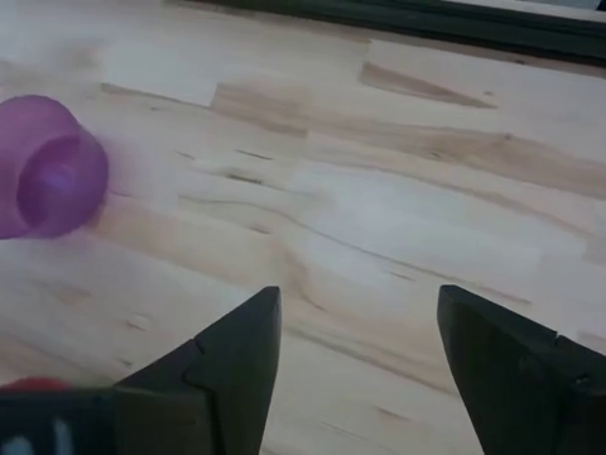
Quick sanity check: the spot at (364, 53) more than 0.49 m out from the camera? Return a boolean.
False

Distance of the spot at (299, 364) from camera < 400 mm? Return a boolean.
True

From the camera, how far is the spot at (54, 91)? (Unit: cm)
Close to 39.2 cm.

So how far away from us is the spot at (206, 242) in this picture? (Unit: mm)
I'd estimate 322 mm.

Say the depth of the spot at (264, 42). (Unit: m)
That's 0.352 m.

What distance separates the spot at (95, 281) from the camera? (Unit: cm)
Somewhere near 33.6 cm.

